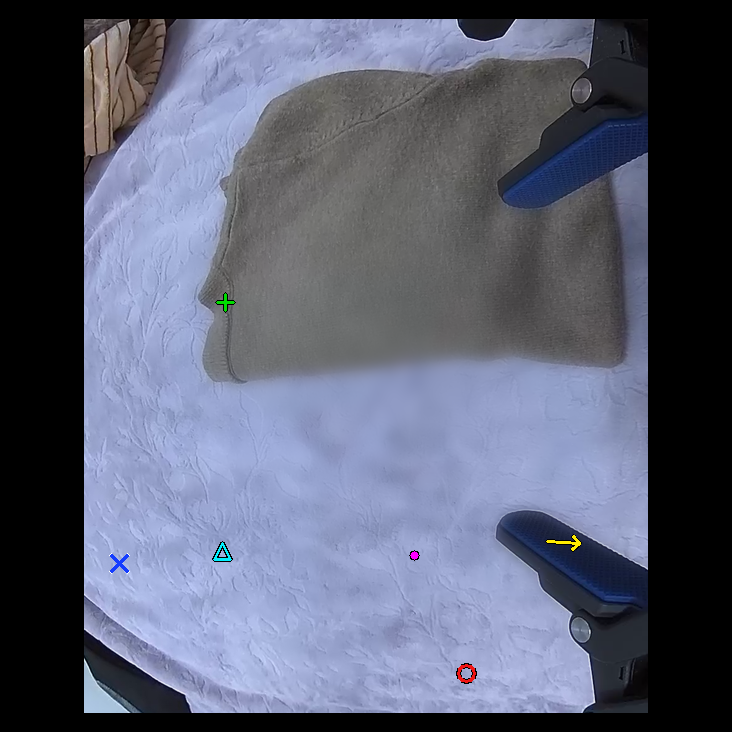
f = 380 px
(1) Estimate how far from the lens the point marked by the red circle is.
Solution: 24.8 cm
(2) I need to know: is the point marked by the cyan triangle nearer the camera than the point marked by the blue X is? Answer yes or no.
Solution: yes
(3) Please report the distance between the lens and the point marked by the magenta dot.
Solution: 25.6 cm
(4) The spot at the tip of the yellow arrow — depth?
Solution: 7.9 cm
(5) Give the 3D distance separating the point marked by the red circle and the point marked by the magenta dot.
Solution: 14.3 cm
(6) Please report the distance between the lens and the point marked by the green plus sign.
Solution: 26.9 cm
